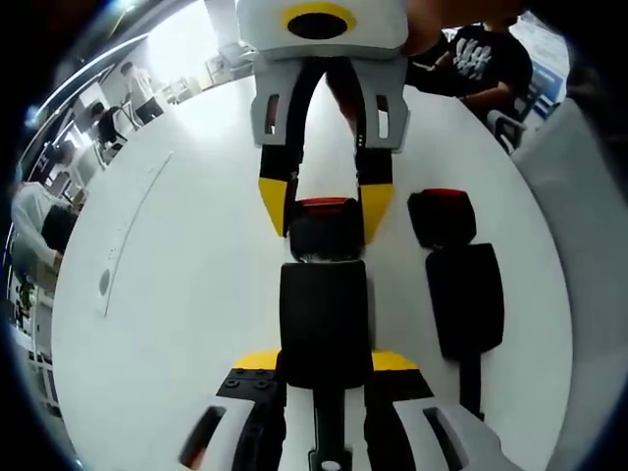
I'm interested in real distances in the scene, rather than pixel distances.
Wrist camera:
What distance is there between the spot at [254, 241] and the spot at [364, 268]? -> Best guess: 9.6cm.
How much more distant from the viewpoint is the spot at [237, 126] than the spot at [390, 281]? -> The gap is 12.7cm.
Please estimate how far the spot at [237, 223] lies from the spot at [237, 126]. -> Around 20.5cm.
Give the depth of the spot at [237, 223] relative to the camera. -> Somewhere near 17.8cm.
